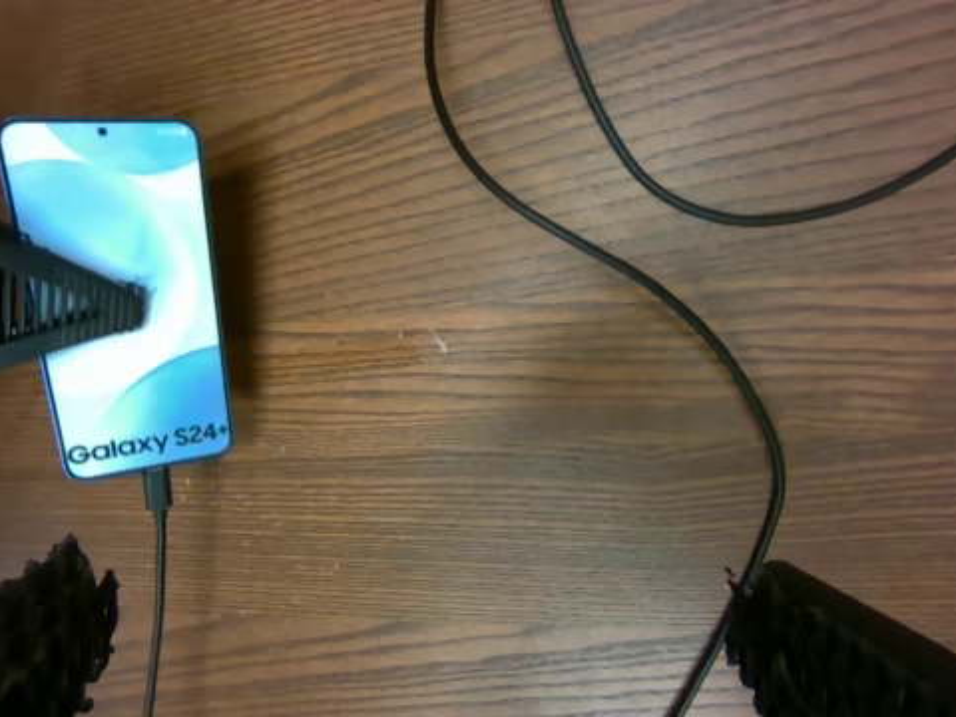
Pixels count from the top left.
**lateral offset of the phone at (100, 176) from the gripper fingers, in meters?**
Left 0.142 meters

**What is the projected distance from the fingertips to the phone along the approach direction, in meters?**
0.202 meters

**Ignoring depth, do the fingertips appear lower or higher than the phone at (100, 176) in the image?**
Lower

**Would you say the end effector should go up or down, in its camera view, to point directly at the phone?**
Up

